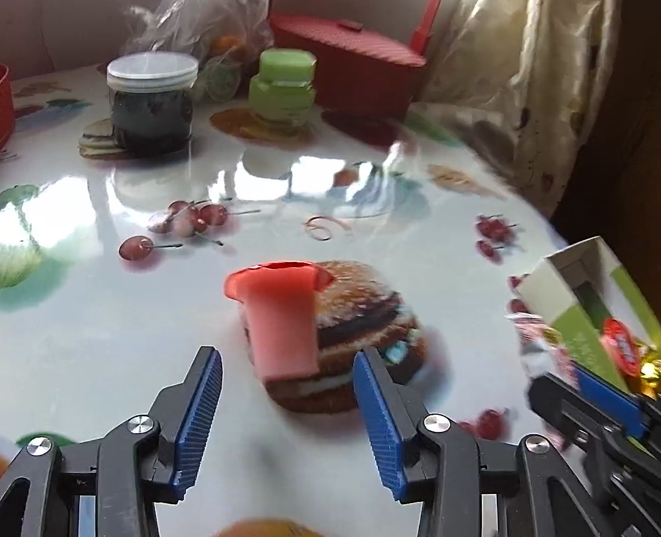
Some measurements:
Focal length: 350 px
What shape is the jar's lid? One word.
Round
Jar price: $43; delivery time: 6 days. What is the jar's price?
The jar's price is $43.
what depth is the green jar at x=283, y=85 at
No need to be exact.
27cm
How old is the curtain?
I can't tell the curtain's age from a photo.
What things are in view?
A small red and pink cup-shaped item, a jar with dark contents, a green container, a red basket, a plastic bag, an open box and a curtain are around a table with printed food pictures.
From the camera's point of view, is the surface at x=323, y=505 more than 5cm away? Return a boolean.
true
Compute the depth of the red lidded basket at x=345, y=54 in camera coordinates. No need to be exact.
32cm
